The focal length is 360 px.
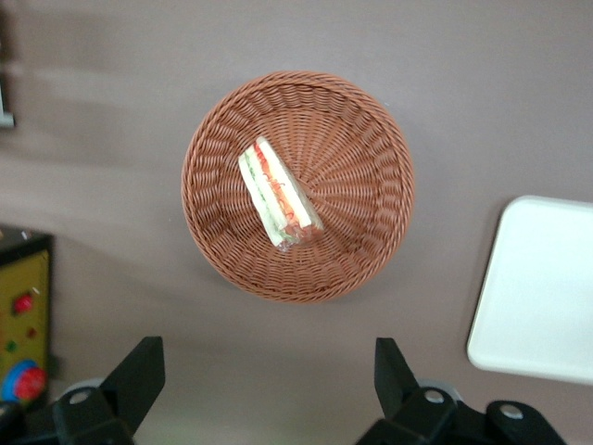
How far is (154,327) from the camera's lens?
558 millimetres

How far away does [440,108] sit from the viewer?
479 millimetres

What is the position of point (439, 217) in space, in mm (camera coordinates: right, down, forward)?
(200, -14, 510)

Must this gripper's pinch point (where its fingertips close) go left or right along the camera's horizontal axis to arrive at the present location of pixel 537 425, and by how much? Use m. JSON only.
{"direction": "right", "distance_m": 0.073}

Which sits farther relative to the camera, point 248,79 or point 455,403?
point 248,79

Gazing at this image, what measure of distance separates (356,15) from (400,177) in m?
0.217

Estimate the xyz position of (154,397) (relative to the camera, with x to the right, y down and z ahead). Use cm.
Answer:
(-5.5, 6.5, 13.7)

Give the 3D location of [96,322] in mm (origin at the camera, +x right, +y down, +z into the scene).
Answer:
(-316, 148, 559)

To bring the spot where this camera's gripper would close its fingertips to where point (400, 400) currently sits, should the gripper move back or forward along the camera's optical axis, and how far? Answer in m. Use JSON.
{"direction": "back", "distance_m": 0.051}

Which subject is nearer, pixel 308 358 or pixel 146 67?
pixel 146 67

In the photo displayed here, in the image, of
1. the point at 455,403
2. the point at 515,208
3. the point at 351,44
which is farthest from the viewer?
the point at 515,208

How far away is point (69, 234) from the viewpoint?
53.0 centimetres

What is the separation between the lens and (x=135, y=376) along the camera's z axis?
0.399 ft

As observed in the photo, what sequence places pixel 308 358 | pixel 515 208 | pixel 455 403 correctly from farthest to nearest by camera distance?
pixel 308 358 → pixel 515 208 → pixel 455 403

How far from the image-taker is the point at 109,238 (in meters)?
0.530

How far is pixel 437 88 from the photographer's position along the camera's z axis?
0.474m

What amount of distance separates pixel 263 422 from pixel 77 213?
437mm

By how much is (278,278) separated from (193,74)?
29.9 cm

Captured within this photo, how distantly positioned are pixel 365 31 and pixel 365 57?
0.099 feet

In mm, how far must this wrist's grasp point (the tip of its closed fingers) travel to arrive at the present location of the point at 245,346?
425

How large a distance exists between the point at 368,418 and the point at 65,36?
0.712 metres

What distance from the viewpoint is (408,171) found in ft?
1.448

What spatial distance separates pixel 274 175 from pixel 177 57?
0.219m

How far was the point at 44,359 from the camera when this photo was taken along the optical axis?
55.7 cm

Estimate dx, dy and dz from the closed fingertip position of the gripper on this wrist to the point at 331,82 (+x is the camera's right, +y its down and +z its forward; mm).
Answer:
(50, -222, 259)

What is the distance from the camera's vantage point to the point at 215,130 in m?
0.447

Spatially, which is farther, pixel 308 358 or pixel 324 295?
pixel 308 358
